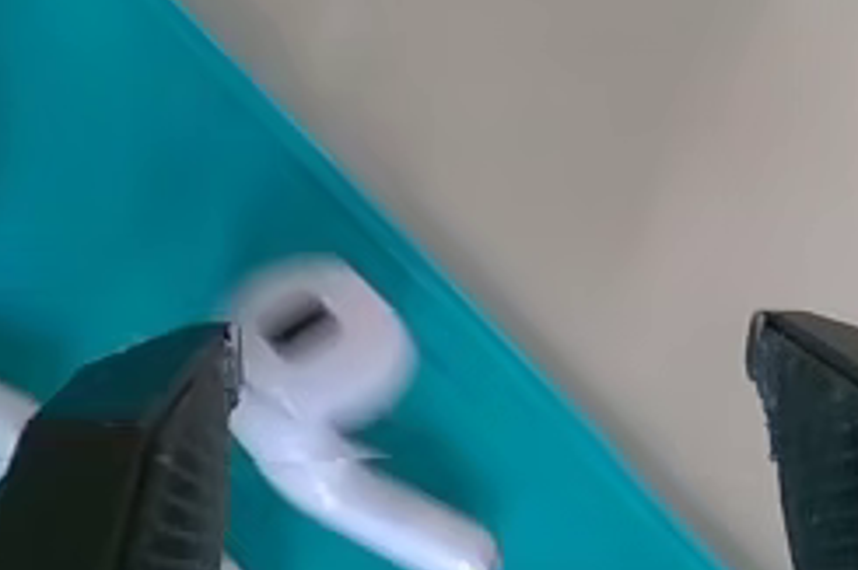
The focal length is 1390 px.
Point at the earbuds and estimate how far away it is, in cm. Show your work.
Pixel: (313, 452)
Opposite edges: (277, 268), (395, 563)
Apparent size = √((395 − 277)² + (563 − 268)²) = 318 px
Physical size ≈ 3.1 cm
Distance = focal length × physical size ÷ apparent size = 1390 × 3.1 ÷ 318 = 13.6 cm
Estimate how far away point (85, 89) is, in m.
0.135
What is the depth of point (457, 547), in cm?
13.5
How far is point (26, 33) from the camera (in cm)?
13.4
